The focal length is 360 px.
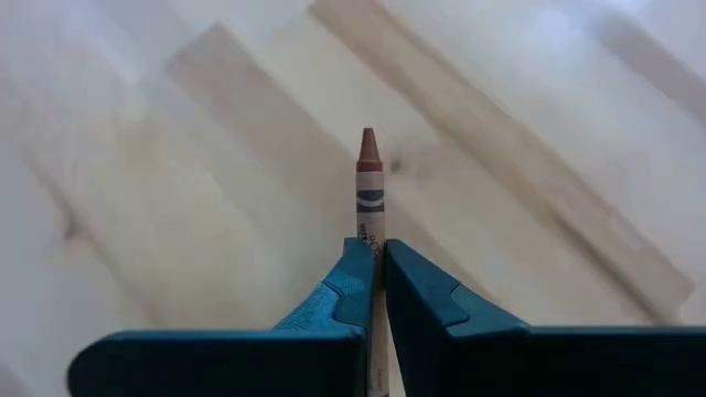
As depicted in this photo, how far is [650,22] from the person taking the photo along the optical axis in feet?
0.502

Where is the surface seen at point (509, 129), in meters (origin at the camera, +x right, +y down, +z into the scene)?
(0.062, -0.027, 0.142)

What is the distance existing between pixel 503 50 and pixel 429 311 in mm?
126

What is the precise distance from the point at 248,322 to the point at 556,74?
15.4 cm

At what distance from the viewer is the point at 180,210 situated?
0.436ft

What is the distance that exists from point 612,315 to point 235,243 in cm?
13.9

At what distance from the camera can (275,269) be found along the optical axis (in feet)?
0.425

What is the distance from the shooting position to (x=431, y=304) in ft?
0.222

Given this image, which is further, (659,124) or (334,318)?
(659,124)

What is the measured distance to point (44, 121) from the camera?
13.8cm

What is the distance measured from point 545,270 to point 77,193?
0.175 metres

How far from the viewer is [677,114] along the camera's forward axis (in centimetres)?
14.5

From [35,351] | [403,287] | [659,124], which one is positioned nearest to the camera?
[403,287]

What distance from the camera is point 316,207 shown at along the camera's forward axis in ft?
0.440

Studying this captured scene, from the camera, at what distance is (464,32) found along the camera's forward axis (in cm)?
15.0

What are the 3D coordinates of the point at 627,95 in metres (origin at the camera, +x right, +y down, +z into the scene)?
(0.112, -0.042, 0.146)

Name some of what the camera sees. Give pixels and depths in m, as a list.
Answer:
- reddish-brown crayon (368, 189): 0.104 m

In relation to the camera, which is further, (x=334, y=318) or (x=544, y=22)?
(x=544, y=22)
